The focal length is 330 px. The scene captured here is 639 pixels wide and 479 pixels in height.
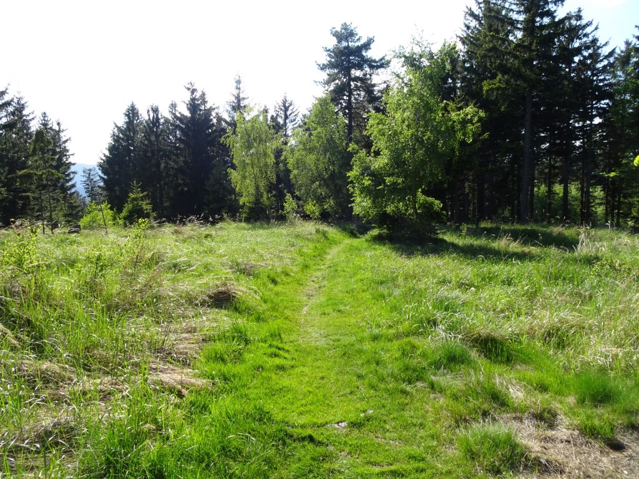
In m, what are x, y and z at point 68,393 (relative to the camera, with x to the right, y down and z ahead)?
(-2.46, 1.52, 3.27)

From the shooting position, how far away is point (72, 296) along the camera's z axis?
5.11m

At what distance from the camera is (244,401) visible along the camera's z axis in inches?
151

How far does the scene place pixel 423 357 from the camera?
4.85 m

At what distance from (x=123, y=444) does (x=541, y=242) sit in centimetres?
1720

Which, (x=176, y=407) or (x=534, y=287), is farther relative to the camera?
(x=534, y=287)

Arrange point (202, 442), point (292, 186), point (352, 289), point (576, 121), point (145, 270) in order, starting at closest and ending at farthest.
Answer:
point (202, 442) → point (145, 270) → point (352, 289) → point (576, 121) → point (292, 186)

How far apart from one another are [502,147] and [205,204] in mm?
31648

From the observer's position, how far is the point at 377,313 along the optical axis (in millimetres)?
6590

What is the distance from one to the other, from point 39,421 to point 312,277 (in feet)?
26.2

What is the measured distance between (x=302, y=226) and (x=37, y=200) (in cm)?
2331

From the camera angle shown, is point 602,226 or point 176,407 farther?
point 602,226

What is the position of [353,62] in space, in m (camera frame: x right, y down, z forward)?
(3.01, -15.69, 29.47)

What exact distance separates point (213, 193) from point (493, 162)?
96.8 feet

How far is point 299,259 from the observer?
12.2m

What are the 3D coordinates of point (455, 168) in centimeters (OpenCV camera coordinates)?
(913, -474, 2233)

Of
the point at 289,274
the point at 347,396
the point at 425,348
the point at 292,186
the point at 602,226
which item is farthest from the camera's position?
the point at 292,186

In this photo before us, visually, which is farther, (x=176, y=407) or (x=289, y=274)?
(x=289, y=274)

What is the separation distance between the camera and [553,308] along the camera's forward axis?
19.0 feet

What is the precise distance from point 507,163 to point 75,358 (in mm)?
32773

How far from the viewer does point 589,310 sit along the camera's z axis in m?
5.55

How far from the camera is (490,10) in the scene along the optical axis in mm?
22516

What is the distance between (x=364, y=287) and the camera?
8.34 metres
